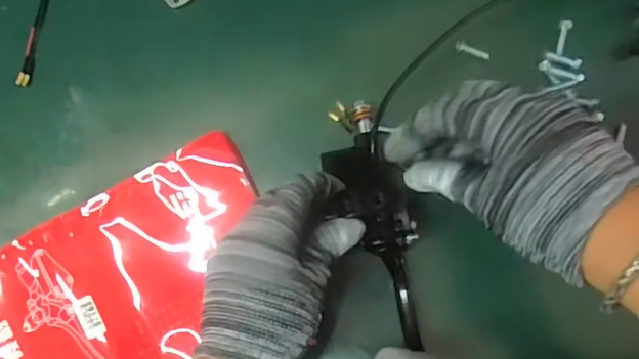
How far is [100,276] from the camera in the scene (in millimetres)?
455

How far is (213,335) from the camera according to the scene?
0.361 meters

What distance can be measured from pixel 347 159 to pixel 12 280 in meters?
0.273

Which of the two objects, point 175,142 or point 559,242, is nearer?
point 559,242

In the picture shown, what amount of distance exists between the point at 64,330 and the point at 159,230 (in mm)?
103

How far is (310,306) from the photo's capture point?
370 mm

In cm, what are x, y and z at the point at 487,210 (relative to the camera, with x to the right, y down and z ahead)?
(8.4, 1.7, 33.9)

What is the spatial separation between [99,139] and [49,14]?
10.5 centimetres

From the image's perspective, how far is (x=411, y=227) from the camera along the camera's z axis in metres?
0.432

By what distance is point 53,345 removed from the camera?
453 millimetres

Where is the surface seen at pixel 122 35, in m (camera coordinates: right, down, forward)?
(-0.151, -0.110, 0.481)

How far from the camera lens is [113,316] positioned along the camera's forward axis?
0.452m

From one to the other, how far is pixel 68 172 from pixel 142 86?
0.090 metres

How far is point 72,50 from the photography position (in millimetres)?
481

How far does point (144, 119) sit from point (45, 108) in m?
0.079

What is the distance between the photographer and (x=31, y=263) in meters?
0.458

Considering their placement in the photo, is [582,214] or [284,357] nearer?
[582,214]

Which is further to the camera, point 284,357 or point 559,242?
point 284,357

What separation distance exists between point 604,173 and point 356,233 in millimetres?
147

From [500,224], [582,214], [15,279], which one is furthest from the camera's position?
[15,279]

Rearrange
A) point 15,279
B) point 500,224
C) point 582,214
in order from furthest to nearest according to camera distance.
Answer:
point 15,279, point 500,224, point 582,214

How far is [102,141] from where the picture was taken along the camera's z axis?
0.489 m

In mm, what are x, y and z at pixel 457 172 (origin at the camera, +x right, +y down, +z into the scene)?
(74, -3, 365)
